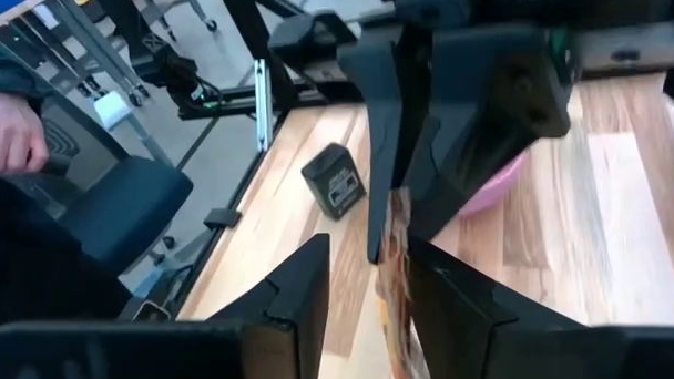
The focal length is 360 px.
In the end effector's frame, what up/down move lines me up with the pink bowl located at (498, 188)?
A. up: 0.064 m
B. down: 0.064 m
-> B. down: 0.064 m
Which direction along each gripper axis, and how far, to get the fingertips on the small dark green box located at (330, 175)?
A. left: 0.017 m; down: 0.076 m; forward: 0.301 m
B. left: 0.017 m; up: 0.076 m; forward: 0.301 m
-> A. left: 0.017 m; down: 0.076 m; forward: 0.301 m
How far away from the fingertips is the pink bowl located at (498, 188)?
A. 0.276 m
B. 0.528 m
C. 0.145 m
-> A. 0.276 m
